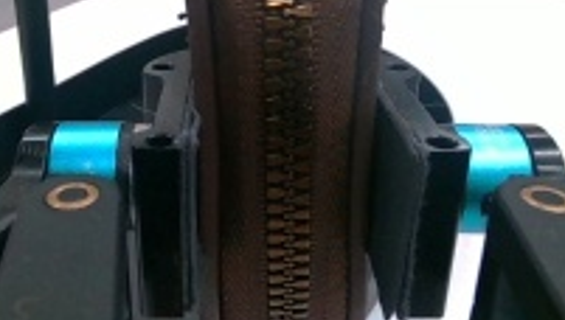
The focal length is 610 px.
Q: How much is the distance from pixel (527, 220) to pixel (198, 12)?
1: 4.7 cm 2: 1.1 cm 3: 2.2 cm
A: 1
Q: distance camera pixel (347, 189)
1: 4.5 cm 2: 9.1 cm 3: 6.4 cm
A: 2
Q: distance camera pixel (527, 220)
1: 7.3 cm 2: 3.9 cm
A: 1
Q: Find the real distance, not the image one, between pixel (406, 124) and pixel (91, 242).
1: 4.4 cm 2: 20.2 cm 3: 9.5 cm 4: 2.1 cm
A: 1
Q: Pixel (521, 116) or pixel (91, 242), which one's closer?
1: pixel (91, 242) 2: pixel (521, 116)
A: 1
